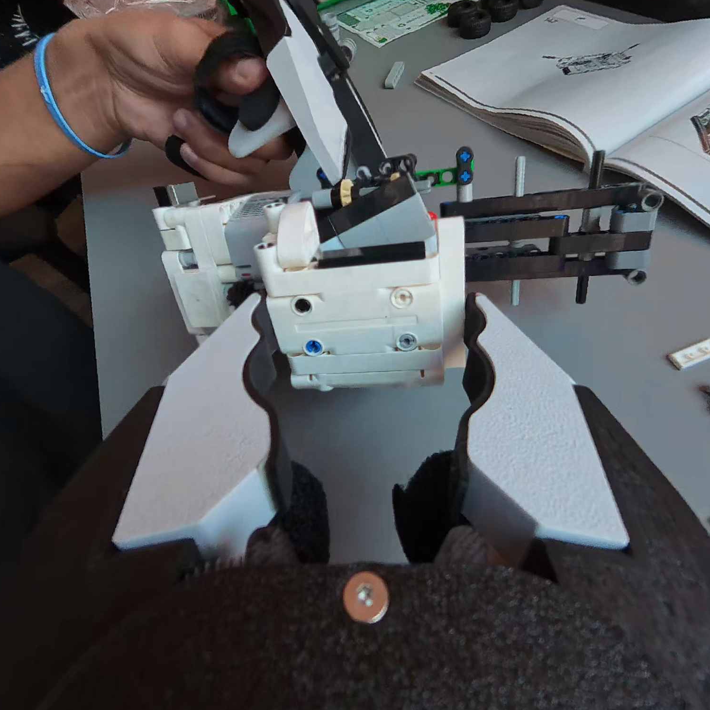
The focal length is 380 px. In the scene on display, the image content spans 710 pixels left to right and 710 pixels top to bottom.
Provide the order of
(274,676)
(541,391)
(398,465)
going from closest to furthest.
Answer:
(274,676)
(541,391)
(398,465)

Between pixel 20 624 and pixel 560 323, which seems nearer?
pixel 20 624

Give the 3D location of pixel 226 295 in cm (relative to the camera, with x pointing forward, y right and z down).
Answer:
(16.0, -5.2, -2.5)

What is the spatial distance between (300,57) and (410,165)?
0.229ft

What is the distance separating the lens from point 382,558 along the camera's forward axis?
0.541 ft

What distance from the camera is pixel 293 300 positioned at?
12.3cm

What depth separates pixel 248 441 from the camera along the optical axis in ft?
0.256

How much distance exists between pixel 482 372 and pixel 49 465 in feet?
0.860

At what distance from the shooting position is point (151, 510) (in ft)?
0.220

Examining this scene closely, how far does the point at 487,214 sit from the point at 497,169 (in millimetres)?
140

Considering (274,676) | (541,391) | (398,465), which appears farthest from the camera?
(398,465)

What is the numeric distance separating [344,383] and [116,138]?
0.244m

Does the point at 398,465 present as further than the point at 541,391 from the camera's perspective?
Yes

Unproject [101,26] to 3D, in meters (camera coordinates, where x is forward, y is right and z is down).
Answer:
(0.207, -0.138, -0.182)

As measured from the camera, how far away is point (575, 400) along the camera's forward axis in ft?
0.274

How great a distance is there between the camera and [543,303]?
0.205 meters

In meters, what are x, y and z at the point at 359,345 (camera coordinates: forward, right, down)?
(0.129, 0.002, -0.004)

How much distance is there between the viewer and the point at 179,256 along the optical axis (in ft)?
0.513

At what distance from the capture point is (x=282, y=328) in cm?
12.9

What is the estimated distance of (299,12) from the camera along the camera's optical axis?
0.610ft

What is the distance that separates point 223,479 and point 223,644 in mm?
27

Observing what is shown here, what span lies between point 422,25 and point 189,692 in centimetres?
53.7

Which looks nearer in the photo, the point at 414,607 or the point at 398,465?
the point at 414,607
